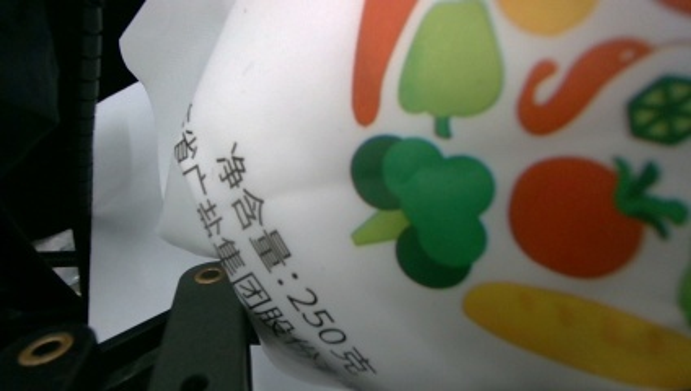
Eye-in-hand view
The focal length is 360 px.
- Based on this photo, what's the distance between the surface at (152,285) and the surface at (127,261)?
- 0.03 meters
- Determine whether the surface at (118,217) is located at a distance greater than 0.32 meters from the camera.
(A) No (B) Yes
- (A) No
- How far off is the surface at (103,311) from whoever took this picture?
(A) 0.18 meters (B) 0.29 meters (C) 0.47 meters
- (A) 0.18 meters
- Which of these is closer to the viewer: the surface at (113,237) or the surface at (152,285)?
(A) the surface at (113,237) (B) the surface at (152,285)
- (B) the surface at (152,285)
